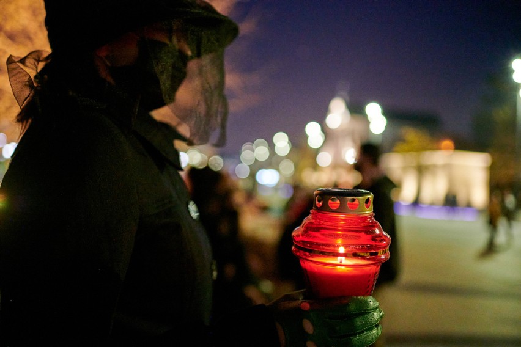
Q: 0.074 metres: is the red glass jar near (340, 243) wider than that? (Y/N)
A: Y
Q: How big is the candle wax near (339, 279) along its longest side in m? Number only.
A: 0.092
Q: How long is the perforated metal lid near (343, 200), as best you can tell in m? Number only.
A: 0.076
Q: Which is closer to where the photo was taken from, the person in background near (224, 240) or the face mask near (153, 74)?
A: face mask
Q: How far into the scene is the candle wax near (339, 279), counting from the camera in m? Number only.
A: 0.610
